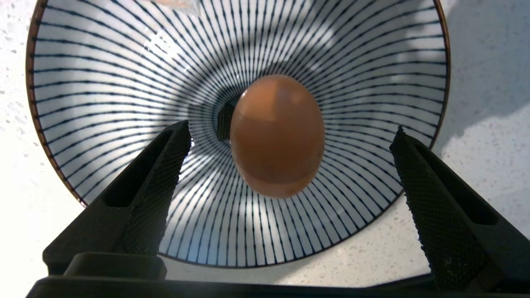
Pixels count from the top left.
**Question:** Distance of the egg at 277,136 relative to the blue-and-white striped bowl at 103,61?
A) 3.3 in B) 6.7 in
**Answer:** A

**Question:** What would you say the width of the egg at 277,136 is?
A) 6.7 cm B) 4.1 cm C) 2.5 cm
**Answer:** B

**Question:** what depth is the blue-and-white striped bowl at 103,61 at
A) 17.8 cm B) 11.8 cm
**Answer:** B

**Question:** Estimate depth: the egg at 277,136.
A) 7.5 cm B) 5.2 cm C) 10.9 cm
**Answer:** C

